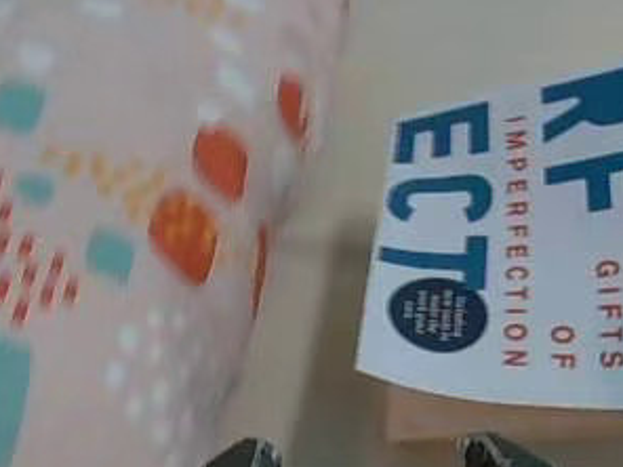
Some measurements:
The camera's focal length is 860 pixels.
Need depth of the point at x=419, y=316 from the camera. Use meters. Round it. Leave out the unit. 0.32
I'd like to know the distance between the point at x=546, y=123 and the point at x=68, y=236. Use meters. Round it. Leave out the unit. 0.19
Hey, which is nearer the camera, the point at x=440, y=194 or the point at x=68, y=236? point at x=68, y=236
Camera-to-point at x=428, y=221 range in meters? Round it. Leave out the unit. 0.35
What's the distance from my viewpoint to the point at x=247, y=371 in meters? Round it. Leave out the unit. 0.36
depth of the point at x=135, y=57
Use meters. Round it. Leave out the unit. 0.34
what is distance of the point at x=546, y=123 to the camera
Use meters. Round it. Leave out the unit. 0.35
